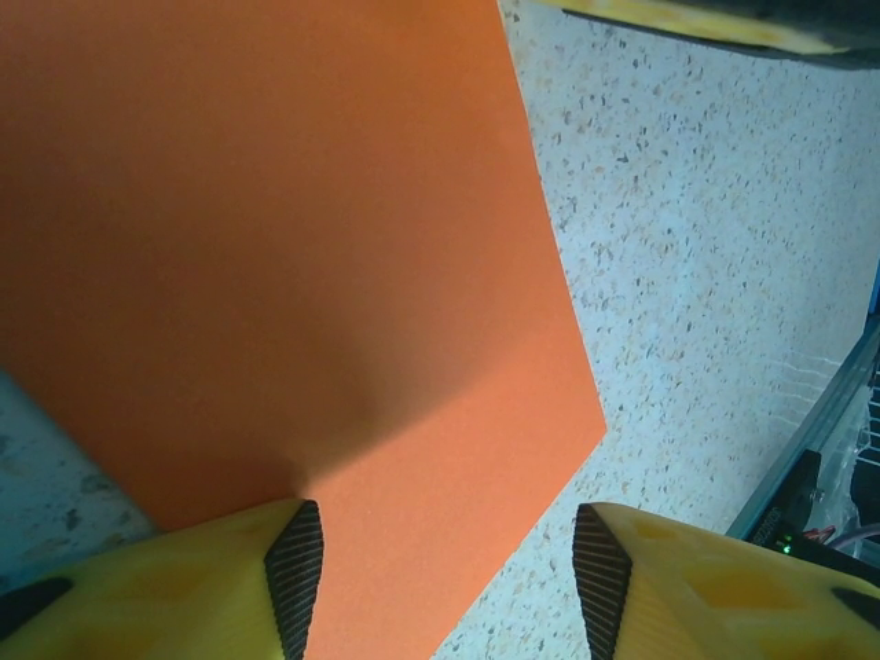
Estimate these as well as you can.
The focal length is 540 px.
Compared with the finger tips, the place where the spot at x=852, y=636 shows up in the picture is lower.
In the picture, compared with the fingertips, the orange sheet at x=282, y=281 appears higher.
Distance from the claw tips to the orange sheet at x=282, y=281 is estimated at 2.0 inches.
